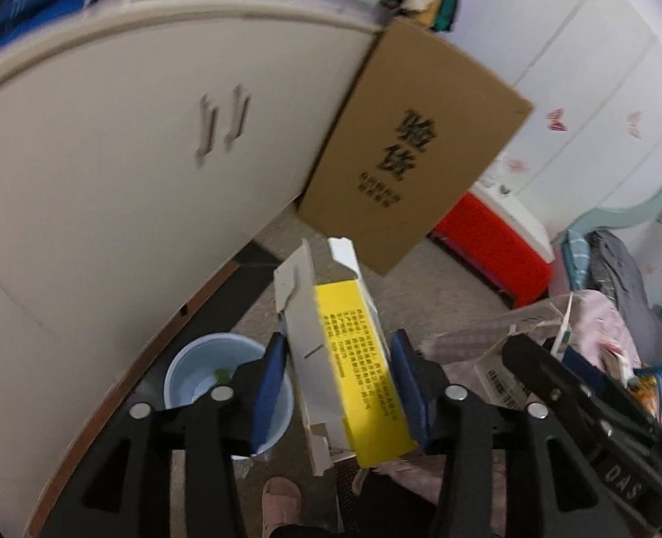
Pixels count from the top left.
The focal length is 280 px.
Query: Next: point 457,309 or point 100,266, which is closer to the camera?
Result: point 100,266
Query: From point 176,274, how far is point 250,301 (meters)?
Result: 0.320
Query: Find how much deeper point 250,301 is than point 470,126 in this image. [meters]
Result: 0.245
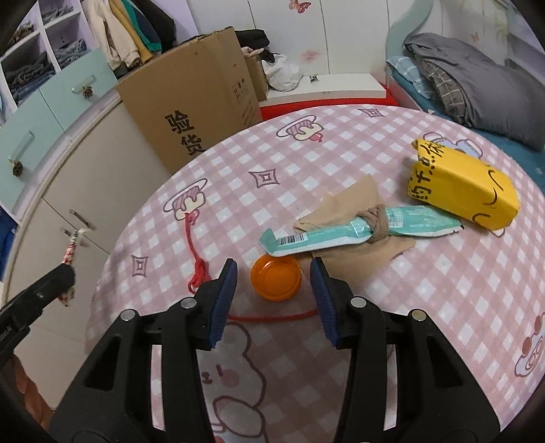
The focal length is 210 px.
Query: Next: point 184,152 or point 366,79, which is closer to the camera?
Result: point 184,152
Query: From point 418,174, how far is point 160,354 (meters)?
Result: 0.216
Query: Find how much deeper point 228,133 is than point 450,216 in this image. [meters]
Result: 0.624
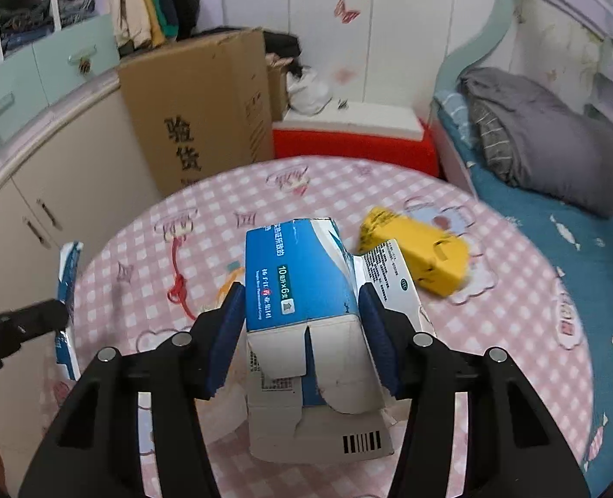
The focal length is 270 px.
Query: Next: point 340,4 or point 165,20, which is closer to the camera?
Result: point 165,20
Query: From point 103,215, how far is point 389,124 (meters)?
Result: 1.221
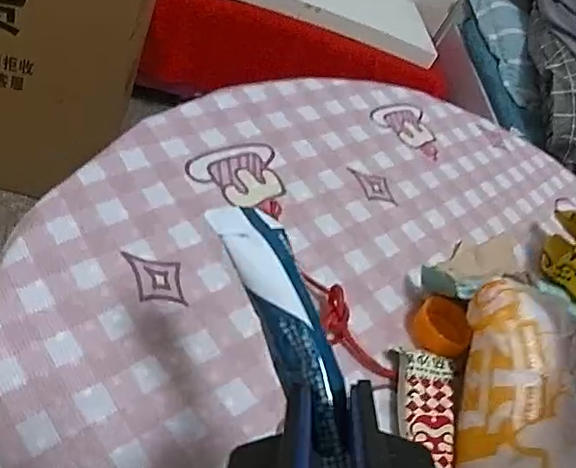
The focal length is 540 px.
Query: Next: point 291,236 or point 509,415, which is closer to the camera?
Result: point 509,415
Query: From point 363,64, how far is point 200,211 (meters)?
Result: 1.053
